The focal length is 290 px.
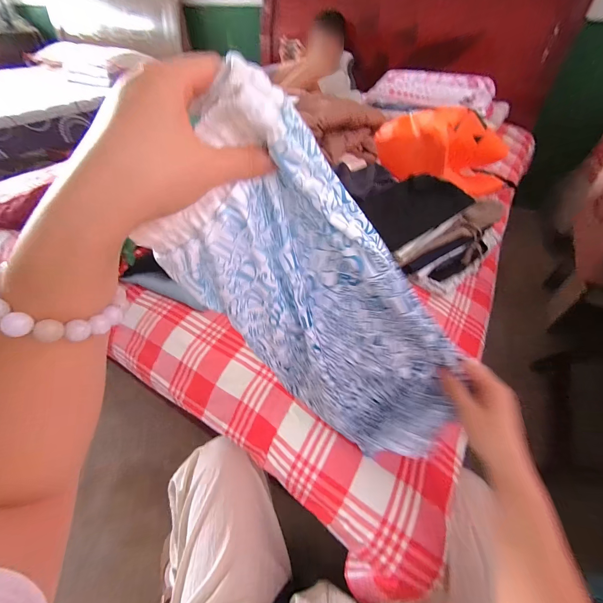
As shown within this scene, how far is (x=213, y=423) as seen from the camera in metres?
0.527

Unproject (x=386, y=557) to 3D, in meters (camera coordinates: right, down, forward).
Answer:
(0.113, 0.339, 0.384)

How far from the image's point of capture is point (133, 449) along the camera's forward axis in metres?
0.886

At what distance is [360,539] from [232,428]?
0.253 m

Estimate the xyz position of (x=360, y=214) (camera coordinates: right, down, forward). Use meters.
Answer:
(0.053, -0.079, 0.262)

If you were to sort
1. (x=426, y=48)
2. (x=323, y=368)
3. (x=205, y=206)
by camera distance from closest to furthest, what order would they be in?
(x=205, y=206), (x=323, y=368), (x=426, y=48)

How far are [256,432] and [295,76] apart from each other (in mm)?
1566

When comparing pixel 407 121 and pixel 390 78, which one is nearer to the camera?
pixel 407 121

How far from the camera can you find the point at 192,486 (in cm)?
51.9

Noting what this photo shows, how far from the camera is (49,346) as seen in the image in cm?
16.4

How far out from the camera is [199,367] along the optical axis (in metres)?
0.551

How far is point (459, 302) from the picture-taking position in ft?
2.267

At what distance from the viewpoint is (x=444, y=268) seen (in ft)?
2.347

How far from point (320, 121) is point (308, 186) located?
682 millimetres

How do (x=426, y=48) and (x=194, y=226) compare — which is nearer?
(x=194, y=226)

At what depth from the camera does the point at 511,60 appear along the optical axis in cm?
138.4

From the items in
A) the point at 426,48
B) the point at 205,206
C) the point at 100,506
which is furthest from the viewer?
the point at 426,48

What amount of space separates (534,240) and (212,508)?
1.800m

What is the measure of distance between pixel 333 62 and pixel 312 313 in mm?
1842

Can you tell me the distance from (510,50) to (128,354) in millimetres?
2029

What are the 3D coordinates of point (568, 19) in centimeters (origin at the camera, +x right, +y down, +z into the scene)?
(111.6, -117.7, 121.1)

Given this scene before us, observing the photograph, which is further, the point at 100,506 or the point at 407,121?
the point at 407,121

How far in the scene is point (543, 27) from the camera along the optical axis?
127.2cm
